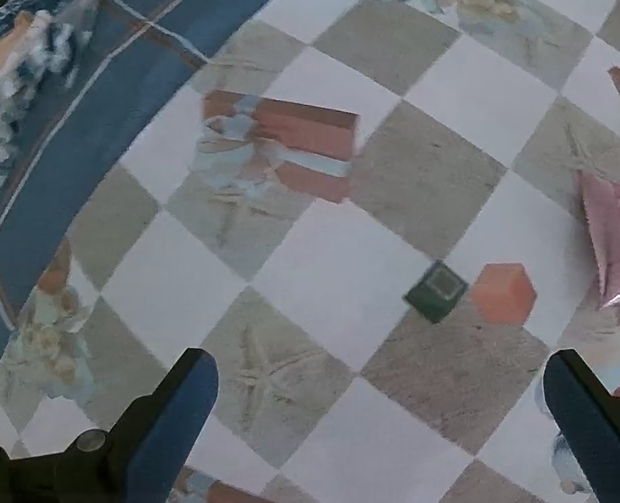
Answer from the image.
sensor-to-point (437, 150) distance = 194 mm
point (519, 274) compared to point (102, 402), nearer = point (519, 274)
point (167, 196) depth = 217 mm
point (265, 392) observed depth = 185 mm
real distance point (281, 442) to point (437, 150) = 158 mm
